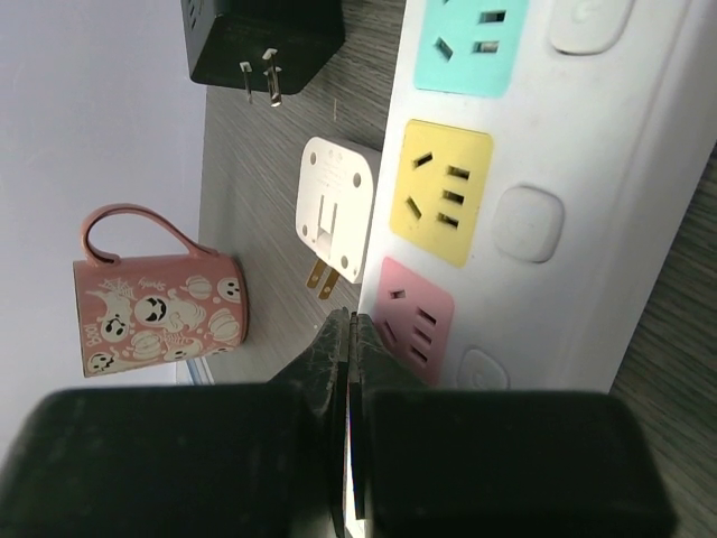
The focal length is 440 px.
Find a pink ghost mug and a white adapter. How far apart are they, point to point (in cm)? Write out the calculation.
Pink ghost mug: at (163, 308), depth ≈ 31.5 cm
White adapter: at (334, 214), depth ≈ 19.3 cm
Offset in the image plane ≈ 14.1 cm
Depth offset = 31.5 − 19.3 = 12.2 cm
Distance = √(offset in the image plane² + depth offset²) = √(14.1² + 12.2²) = 18.6 cm
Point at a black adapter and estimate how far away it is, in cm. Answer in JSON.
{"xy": [270, 38], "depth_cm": 19.1}
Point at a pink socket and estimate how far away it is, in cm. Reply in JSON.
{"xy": [411, 317], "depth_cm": 13.1}
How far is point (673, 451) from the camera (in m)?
0.101
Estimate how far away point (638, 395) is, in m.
0.107
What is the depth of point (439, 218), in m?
0.119
